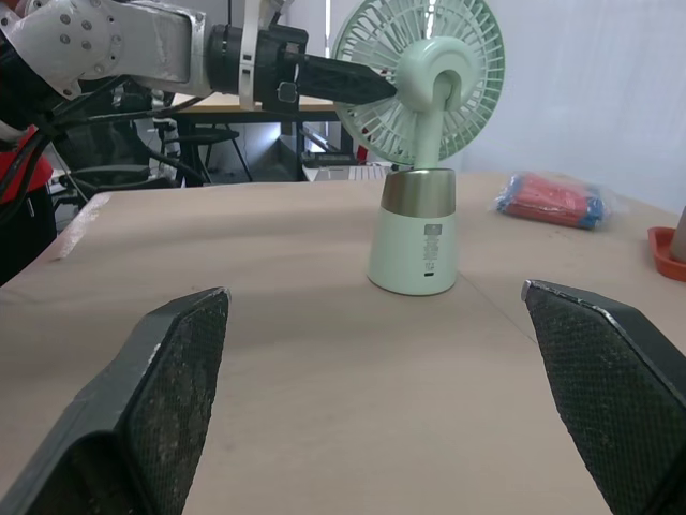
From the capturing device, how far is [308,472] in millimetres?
194

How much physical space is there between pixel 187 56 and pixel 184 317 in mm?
283

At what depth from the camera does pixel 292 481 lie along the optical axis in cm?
19.0

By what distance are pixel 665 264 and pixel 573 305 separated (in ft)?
1.32

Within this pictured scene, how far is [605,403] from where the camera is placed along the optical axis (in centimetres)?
7.1

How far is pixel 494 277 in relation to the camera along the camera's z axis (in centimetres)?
37.6

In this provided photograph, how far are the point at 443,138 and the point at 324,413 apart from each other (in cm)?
23.2

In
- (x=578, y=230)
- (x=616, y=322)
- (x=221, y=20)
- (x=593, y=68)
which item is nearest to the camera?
(x=616, y=322)

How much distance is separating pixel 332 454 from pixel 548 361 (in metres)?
0.14

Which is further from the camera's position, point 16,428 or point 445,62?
point 445,62

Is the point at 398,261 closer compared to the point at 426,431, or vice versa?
the point at 426,431

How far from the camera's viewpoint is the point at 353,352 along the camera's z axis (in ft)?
0.90

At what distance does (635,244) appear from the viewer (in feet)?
1.53

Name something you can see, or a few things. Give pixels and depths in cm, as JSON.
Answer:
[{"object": "fan", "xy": [419, 107], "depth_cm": 30.9}]

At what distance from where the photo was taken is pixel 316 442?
0.690 ft

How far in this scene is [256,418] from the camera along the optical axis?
0.22 m

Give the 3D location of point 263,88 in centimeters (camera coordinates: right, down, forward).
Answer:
(-5.8, -12.4, 30.3)

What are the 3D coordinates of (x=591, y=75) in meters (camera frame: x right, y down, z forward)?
(0.479, -0.355, 0.800)
